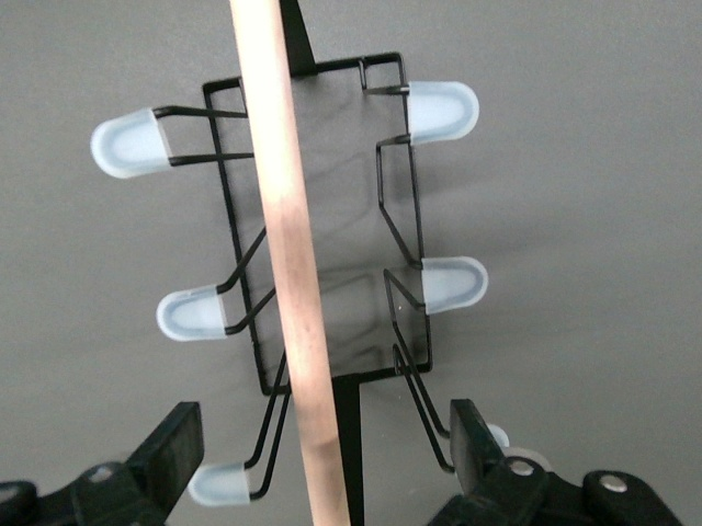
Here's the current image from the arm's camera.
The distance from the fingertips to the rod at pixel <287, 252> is 78 millimetres.
